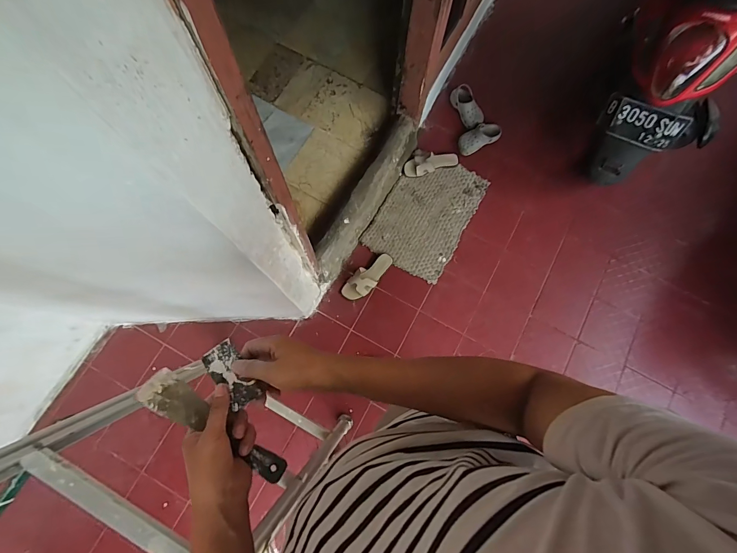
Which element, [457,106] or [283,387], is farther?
[457,106]

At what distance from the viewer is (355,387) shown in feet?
1.349

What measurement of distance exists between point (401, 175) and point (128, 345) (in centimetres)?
132.6

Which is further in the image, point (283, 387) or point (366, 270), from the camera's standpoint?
point (366, 270)

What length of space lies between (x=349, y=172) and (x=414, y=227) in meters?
0.374

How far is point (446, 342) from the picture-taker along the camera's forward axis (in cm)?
140.7

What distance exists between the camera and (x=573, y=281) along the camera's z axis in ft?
4.869

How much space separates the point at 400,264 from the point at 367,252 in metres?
0.148

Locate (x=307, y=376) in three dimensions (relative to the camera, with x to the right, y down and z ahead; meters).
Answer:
(-0.072, 0.118, 0.415)

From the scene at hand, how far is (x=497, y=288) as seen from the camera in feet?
4.817

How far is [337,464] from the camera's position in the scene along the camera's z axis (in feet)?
1.282

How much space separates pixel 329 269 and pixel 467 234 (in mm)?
610

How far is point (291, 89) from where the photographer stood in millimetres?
1719

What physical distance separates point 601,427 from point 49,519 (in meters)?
1.823

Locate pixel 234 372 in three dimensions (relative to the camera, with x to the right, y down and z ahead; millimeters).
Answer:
(-170, 121, 448)

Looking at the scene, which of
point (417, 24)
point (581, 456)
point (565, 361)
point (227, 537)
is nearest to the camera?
point (581, 456)

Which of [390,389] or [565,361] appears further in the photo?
[565,361]

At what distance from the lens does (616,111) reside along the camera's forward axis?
123.6 cm

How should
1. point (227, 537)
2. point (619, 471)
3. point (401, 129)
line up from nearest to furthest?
point (619, 471) → point (227, 537) → point (401, 129)

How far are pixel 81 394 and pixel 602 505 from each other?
1699mm

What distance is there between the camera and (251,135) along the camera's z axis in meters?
0.496

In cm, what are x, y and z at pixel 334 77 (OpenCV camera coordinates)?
(-16.9, -99.1, 176.1)

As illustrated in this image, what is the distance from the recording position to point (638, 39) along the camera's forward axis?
1157 millimetres
